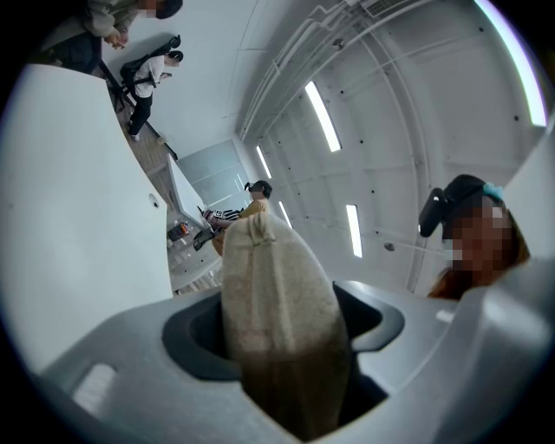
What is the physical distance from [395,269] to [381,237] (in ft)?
2.97

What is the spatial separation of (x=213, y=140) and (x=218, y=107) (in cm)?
169.5

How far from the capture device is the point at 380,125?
158.0 cm

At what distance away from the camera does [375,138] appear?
5.816 feet

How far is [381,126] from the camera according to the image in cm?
156.1

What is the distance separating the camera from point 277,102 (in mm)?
2820

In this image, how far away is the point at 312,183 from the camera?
12.997 ft

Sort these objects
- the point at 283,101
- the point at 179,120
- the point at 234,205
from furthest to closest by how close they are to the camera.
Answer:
1. the point at 234,205
2. the point at 283,101
3. the point at 179,120

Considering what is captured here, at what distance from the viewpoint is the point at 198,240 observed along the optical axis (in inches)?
53.81

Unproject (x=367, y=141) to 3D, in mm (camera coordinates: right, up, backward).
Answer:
(1525, 1425, -1949)

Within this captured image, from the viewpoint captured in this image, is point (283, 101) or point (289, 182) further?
point (289, 182)

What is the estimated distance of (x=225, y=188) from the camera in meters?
4.55

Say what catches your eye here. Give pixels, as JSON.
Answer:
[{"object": "case", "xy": [282, 329]}]

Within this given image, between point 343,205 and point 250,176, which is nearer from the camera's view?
point 343,205

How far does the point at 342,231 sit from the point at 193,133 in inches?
212.23

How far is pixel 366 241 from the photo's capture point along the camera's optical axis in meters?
3.03

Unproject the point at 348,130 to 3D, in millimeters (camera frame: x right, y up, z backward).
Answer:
(1264, 1755, -2131)

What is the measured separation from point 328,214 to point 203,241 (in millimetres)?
3482
